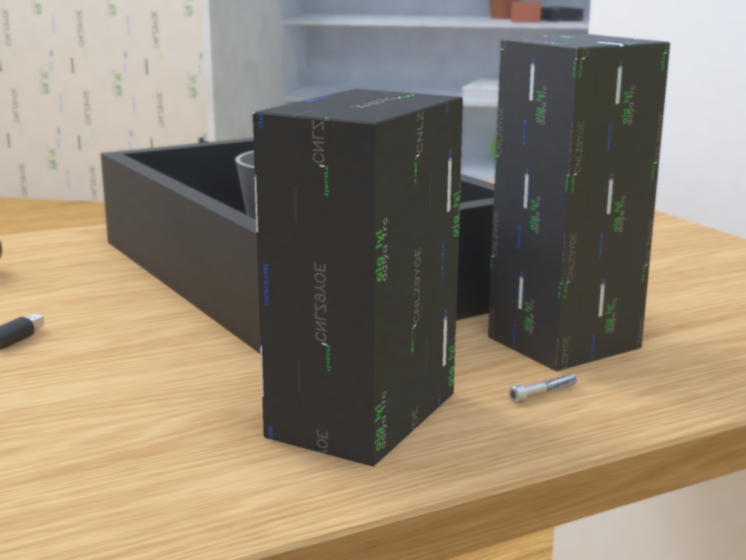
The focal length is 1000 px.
Q: The plug at (19,329) is further than the box at (357,267) by how much?
A: 6.7 inches, approximately.
Q: What's the length of the vector from the plug at (19,329) to the surface at (247,337)?
A: Estimated: 5.5 inches.
Q: Is the surface at (272,22) nearer to the point the photo was taken from than the bolt at (540,387)?
A: No
Q: please estimate depth for the surface at (722,312)
A: It's 26.4 inches away.
Q: how far away is the surface at (234,175) from the camera in this shot
A: Around 33.7 inches.
Q: What's the distance to the surface at (562,385) from the camera position?
A: Its depth is about 21.5 inches.
